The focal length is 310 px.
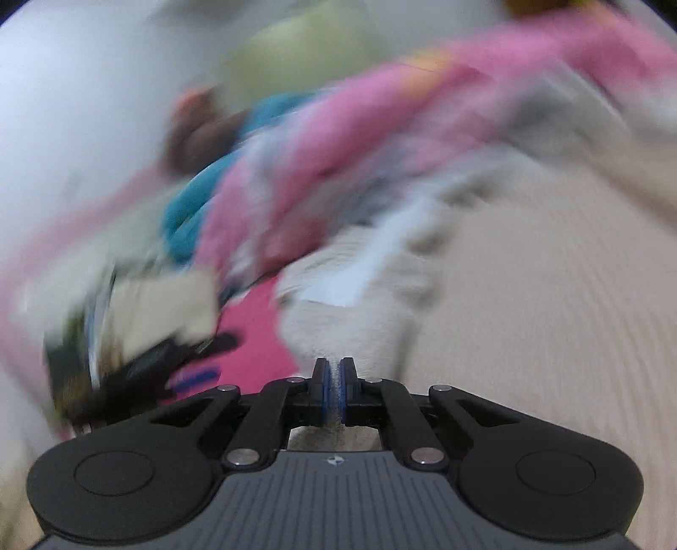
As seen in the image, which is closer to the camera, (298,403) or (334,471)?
(334,471)

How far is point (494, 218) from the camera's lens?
13.38 inches

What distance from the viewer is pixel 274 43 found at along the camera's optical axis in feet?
5.67

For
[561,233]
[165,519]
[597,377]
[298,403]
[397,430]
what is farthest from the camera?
[561,233]

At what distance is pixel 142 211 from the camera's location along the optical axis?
3.705 ft

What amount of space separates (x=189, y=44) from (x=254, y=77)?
0.57 meters

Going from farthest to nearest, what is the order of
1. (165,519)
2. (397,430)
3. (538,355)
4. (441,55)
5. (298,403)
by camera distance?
1. (441,55)
2. (538,355)
3. (298,403)
4. (397,430)
5. (165,519)

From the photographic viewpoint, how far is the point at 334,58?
1.75m

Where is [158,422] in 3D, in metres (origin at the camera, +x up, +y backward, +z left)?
(-0.036, -0.069, 0.048)

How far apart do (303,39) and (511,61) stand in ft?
6.35

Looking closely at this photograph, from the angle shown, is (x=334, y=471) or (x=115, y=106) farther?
(x=115, y=106)

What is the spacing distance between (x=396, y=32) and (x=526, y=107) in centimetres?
219.7

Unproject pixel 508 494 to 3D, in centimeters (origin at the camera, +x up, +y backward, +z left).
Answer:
(-3.8, -4.3, -3.2)

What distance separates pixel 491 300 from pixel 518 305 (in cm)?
2.5

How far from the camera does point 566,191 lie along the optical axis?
0.31 meters

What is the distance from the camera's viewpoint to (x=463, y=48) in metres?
0.42

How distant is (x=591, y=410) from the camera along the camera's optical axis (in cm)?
11.9

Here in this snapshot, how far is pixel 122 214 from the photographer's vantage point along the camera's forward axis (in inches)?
41.40

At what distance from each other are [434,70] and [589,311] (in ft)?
1.59

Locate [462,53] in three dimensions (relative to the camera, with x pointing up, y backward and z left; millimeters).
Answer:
(427, -422, -228)

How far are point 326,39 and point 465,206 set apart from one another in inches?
81.49

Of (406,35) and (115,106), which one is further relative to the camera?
(406,35)

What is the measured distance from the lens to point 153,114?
4.247 ft
